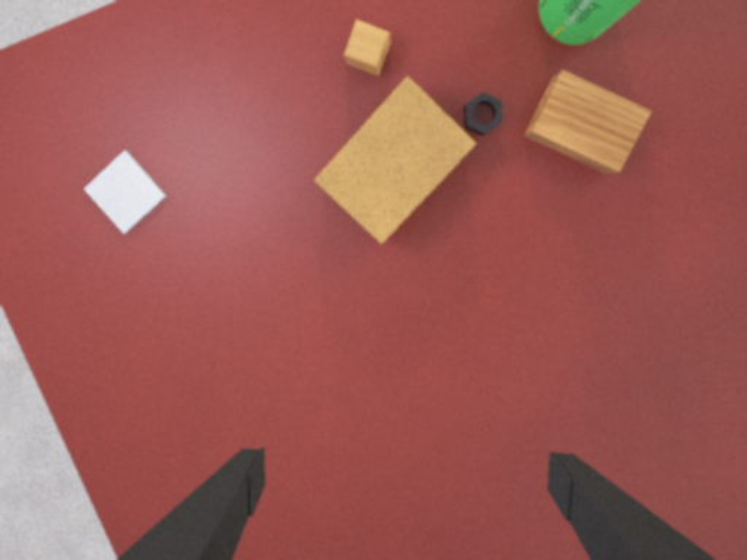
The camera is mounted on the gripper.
teleop check: sideways distance from claw to the block at (587, 123)? Roughly is fine.
Right by 136mm.

wrist cam: the cube at (366, 47) above or below the jaws' center line, how far
Roughly is fine.
Up by 201mm.

How far do the fingertips need to slide left or right to match up with the nut? Roughly is fine.
Right by 66mm.

